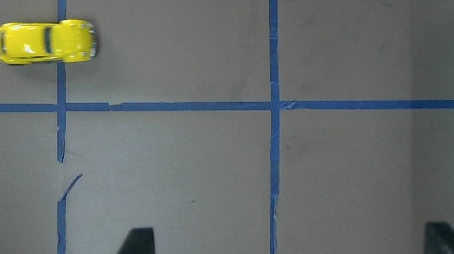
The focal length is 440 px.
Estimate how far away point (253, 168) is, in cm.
50.9
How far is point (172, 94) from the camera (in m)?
0.511
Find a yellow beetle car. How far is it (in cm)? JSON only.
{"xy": [68, 41], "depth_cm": 48.7}
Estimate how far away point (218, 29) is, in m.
0.510
